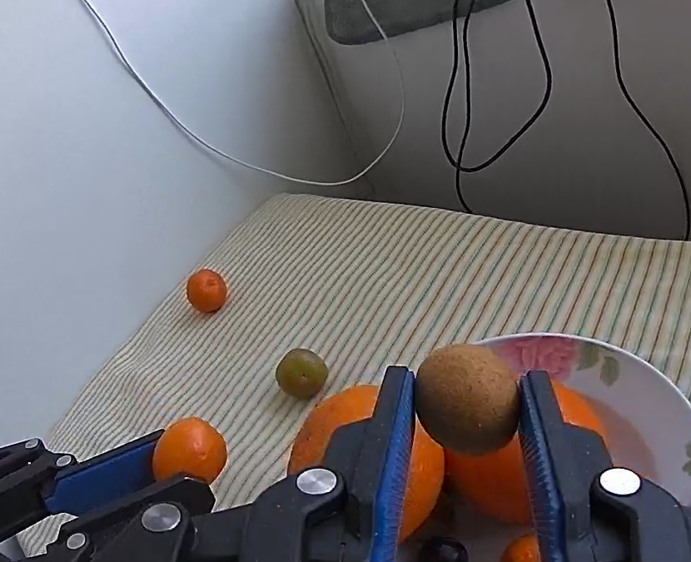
> Identify whichever of the spot at (178, 200) and the spot at (428, 278) lies farther from the camera. Tell me briefly.
That's the spot at (178, 200).
> Identify whichever of the spot at (372, 355) and the spot at (620, 471) lies farther from the camera. Tell me briefly.
That's the spot at (372, 355).
> Identify whichever of the spot at (150, 466) and the spot at (668, 87) lies farther from the camera. Tell me briefly.
That's the spot at (668, 87).
> Find the distance between the spot at (620, 471) and the spot at (372, 355). Tell me briefly.
The distance is about 10.5 in.
> How far away does the spot at (601, 241) sit from the point where this was shot? Tell me briefly.
I'd estimate 12.6 in.
> Measure the straight-line distance from the spot at (668, 87) to the spot at (150, 466). Tell me briefly.
My estimate is 17.2 in.
